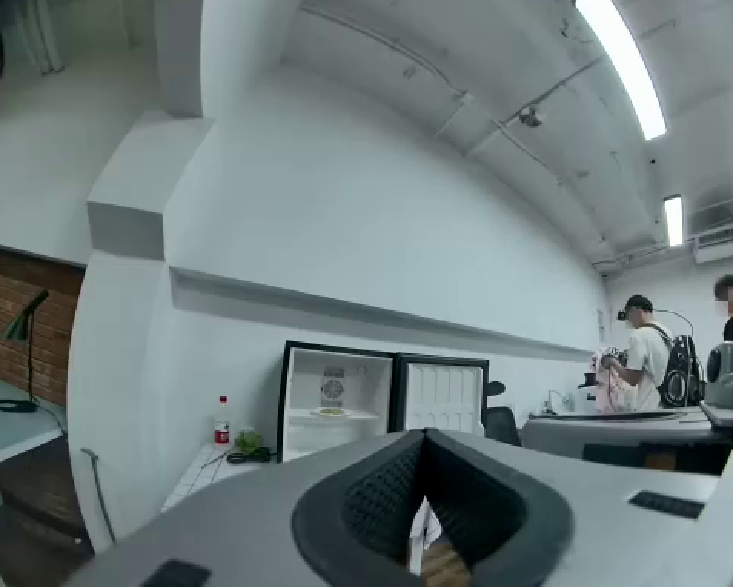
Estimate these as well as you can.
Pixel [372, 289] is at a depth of 116.0 cm.
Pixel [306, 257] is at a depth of 107.9 cm.
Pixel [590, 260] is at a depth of 266.9 cm.
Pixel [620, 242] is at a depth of 217.9 cm.
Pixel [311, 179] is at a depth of 118.0 cm.
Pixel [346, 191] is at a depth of 124.2 cm.
